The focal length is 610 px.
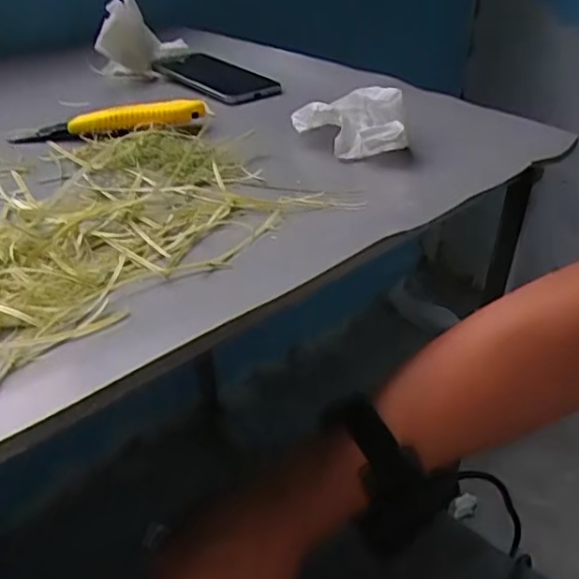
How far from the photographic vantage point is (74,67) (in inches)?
28.18

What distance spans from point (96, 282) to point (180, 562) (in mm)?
169

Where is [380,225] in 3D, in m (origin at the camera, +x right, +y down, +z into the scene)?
(0.063, -0.045, 0.422)

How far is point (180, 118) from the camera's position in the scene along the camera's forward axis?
21.58 inches

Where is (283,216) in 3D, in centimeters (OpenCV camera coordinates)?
(-0.4, -5.1, 42.4)

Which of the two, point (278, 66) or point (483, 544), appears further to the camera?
point (278, 66)

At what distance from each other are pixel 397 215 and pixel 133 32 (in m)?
0.418

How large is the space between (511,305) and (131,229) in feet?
0.802

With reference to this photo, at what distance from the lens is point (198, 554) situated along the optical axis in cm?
35.1

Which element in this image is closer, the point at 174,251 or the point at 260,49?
the point at 174,251

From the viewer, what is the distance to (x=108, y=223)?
0.399 meters

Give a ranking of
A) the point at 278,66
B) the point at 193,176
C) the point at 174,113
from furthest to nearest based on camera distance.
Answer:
1. the point at 278,66
2. the point at 174,113
3. the point at 193,176

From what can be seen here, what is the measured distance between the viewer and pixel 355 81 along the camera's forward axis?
2.330 ft

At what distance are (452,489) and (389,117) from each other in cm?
29.8

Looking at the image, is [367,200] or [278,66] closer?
[367,200]

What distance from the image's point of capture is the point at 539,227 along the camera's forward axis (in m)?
1.531

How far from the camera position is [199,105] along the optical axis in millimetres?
559

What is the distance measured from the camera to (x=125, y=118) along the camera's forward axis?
0.537m

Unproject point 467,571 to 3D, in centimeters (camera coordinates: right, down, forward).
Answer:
(14.1, 22.3, 48.0)

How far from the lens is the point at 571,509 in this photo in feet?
4.021

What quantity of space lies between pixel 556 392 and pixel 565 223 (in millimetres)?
1320

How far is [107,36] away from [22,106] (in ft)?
0.596

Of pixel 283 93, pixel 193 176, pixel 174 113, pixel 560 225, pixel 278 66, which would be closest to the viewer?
pixel 193 176
